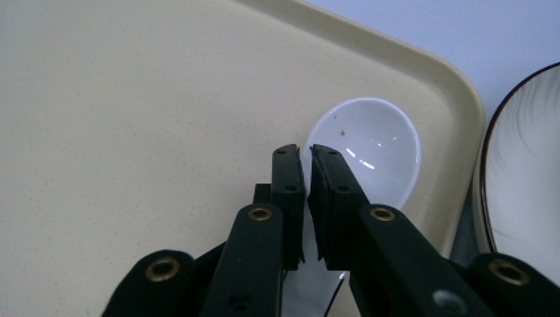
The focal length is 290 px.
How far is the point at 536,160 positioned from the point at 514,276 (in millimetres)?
97

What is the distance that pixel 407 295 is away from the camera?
4.8 centimetres

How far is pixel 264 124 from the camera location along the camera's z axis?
13.6 centimetres

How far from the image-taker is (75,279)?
10.3 cm

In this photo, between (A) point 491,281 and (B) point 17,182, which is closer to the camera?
(A) point 491,281

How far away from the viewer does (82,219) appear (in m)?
0.113

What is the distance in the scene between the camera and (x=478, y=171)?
9.7 centimetres

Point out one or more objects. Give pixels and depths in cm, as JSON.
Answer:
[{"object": "white spoon", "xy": [373, 149], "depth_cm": 11.3}]

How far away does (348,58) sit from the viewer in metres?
0.158

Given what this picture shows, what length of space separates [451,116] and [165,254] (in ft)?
0.464

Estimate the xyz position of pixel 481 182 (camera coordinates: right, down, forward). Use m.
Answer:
(0.067, 0.008, 0.094)

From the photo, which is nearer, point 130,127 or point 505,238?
point 505,238

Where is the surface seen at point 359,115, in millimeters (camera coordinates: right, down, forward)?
(33, -17, 117)

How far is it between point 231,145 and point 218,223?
0.036 meters

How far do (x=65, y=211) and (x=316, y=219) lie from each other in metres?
0.100

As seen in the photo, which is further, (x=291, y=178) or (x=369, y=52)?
(x=369, y=52)

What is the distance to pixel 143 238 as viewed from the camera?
0.362ft

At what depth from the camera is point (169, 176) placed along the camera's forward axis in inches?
4.82
